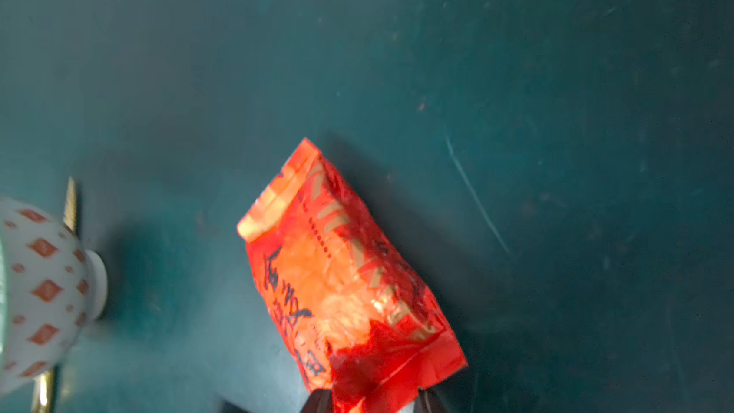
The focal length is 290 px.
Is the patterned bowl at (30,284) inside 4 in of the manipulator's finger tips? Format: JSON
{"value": false}
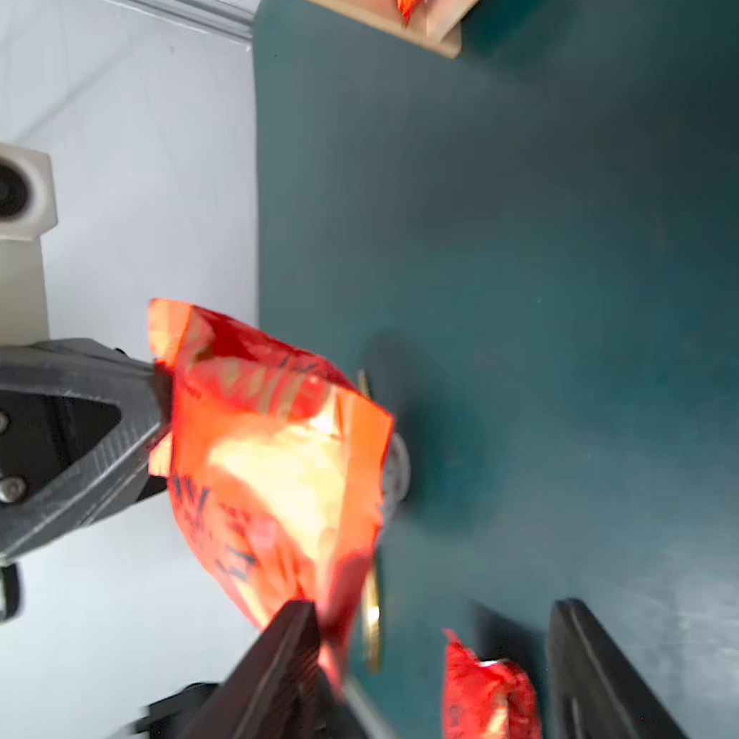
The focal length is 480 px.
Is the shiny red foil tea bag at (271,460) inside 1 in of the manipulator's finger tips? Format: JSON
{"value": false}
